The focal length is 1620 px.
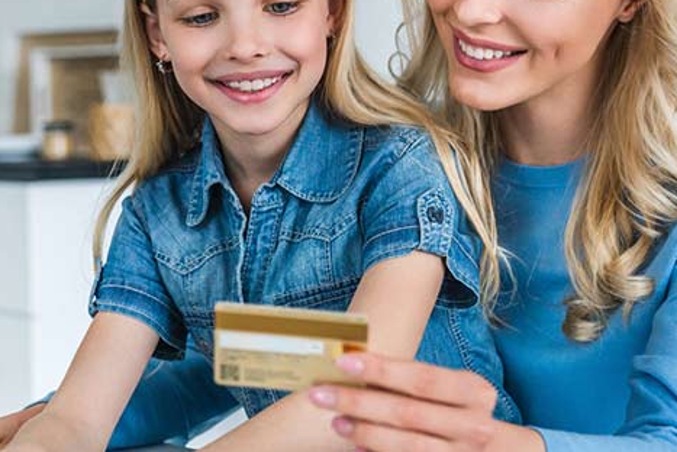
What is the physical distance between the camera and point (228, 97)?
52.6 inches

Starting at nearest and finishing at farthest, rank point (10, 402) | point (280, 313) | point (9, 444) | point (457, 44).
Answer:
point (280, 313) → point (9, 444) → point (457, 44) → point (10, 402)

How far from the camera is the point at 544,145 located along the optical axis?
1.48m

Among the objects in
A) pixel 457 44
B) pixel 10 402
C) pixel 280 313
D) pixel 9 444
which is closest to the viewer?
pixel 280 313

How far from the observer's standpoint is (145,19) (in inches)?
56.8

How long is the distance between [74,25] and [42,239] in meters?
0.91

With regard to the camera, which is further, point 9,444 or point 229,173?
point 229,173

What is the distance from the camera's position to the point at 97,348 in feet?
4.36

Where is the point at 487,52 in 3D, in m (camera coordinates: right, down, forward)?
(0.12, -0.15, 1.36)

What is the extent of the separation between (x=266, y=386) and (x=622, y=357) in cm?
64

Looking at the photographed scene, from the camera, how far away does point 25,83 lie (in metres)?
3.89

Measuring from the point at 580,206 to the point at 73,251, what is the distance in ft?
5.56

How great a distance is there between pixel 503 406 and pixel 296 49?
0.37 meters

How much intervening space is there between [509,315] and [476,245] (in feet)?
0.33

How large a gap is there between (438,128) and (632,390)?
28cm

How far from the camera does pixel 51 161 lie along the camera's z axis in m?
3.04

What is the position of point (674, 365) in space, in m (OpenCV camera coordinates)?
(0.25, 0.11, 1.25)

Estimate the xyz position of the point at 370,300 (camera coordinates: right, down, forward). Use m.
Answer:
(0.02, 0.06, 1.23)

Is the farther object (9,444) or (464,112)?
(464,112)

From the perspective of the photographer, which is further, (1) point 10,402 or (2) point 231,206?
(1) point 10,402

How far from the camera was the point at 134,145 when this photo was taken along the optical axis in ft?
4.78

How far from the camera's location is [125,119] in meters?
3.09

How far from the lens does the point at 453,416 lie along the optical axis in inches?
35.5
